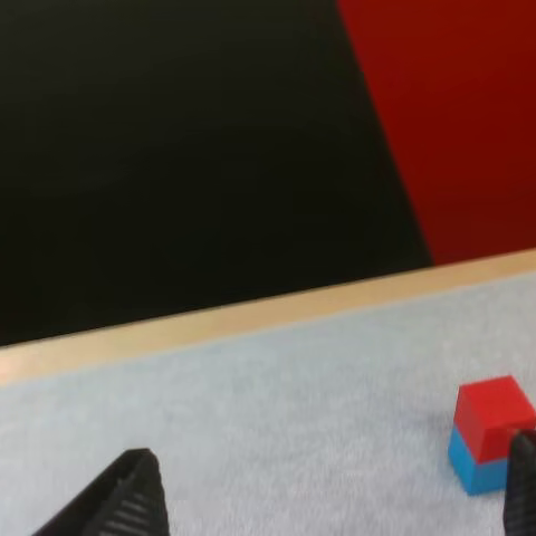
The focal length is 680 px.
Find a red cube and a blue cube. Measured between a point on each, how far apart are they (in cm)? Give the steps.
Red cube: at (496, 412), depth ≈ 46.0 cm
Blue cube: at (477, 470), depth ≈ 47.9 cm
Difference in the image plane ≈ 4.5 cm
Depth difference = 47.9 - 46.0 = 1.9 cm
Total distance = √(difference in the image plane² + depth difference²) = √(4.5² + 1.9²) = 4.9 cm
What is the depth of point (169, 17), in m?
0.788
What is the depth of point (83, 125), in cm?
84.6
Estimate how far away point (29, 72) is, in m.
0.792
